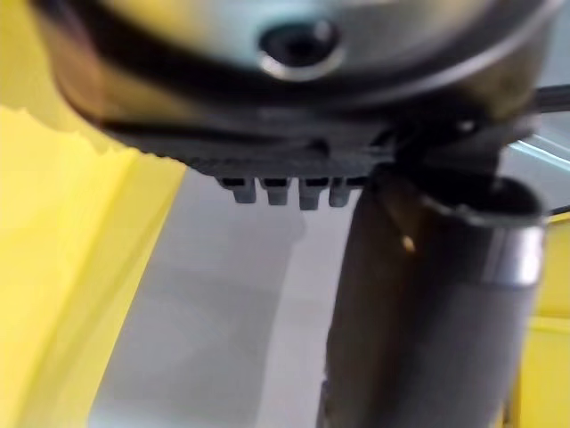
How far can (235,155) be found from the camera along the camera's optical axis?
6.3 cm

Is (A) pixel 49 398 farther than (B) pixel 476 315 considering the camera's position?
Yes

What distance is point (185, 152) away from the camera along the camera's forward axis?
0.061m

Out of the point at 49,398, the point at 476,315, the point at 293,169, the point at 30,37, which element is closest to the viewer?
the point at 476,315

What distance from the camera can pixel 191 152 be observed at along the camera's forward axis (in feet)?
0.201

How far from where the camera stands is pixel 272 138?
0.054 metres

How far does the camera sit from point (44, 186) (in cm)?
17.6

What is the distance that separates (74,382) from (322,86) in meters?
0.411

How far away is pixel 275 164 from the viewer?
72 mm

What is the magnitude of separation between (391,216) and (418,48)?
27mm

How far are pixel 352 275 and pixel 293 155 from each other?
0.031 m

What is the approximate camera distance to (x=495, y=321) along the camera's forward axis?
0.041m

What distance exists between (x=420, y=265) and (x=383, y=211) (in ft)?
0.044

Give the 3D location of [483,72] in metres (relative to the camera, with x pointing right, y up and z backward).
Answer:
(0.032, 0.026, -0.045)

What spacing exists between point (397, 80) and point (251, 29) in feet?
0.081

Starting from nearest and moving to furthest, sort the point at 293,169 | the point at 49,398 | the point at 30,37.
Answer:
the point at 293,169, the point at 30,37, the point at 49,398

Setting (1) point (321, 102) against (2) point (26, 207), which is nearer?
(1) point (321, 102)

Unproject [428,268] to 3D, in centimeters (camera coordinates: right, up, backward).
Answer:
(2.1, -0.6, -4.2)

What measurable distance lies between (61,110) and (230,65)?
19.5 cm

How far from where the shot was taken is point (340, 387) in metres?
0.064

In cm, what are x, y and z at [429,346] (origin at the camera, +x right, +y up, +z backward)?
(2.2, -2.0, -4.5)

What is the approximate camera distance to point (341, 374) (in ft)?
0.208

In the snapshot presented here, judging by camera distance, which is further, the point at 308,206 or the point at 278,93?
the point at 308,206
